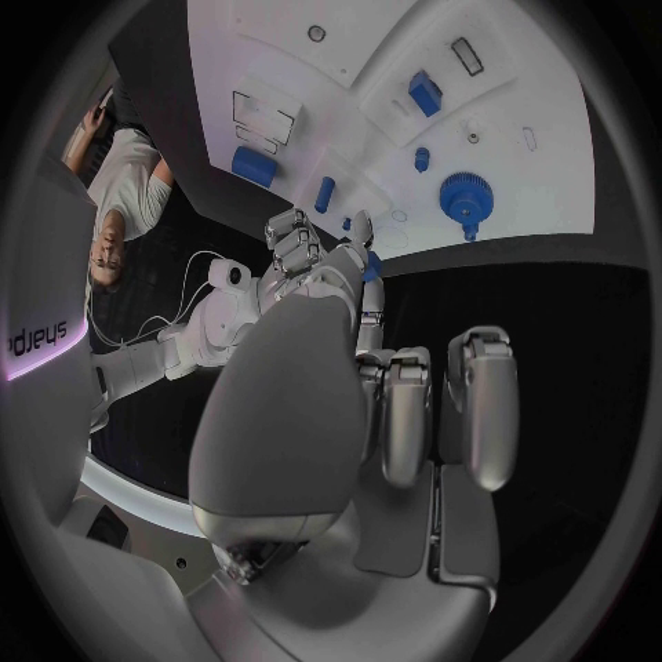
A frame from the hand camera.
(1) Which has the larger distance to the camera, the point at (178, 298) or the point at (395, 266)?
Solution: point at (178, 298)
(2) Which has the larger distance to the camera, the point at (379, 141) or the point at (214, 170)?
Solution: point at (214, 170)
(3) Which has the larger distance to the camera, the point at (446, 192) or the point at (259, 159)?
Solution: point at (259, 159)
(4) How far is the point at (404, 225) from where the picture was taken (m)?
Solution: 0.253
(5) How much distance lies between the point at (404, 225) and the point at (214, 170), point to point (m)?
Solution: 0.344
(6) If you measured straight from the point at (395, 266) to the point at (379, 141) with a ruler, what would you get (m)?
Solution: 0.287
